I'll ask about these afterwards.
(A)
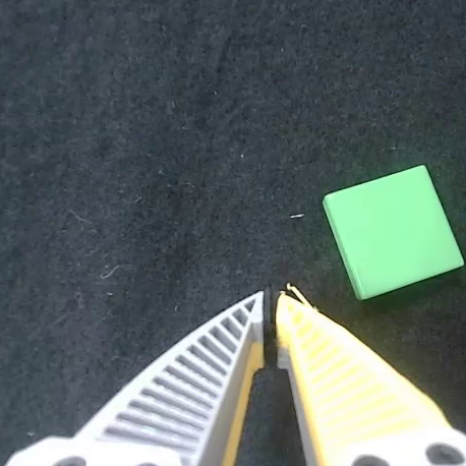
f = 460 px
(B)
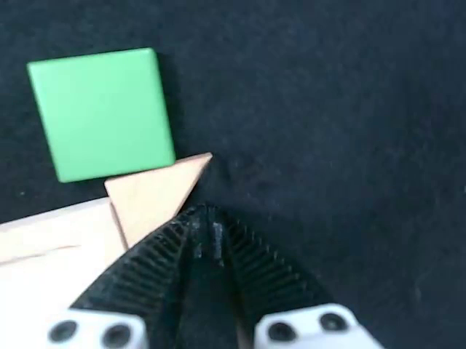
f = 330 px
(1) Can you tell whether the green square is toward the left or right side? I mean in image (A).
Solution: right
